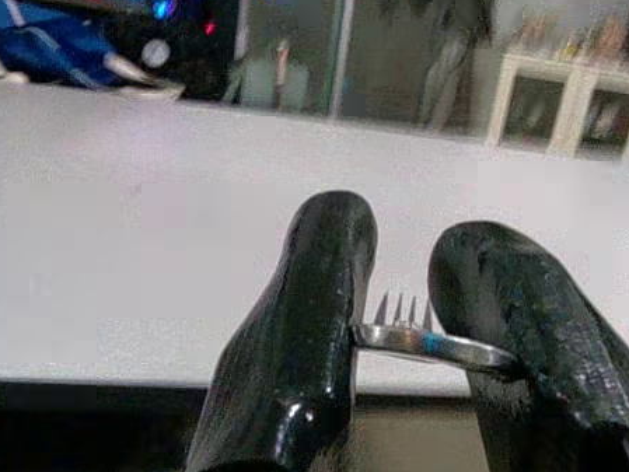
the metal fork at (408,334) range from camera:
66 millimetres
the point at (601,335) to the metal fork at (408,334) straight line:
23 millimetres
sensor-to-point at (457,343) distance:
66 millimetres
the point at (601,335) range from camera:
65 millimetres
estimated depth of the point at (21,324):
297 millimetres
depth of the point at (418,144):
831 millimetres
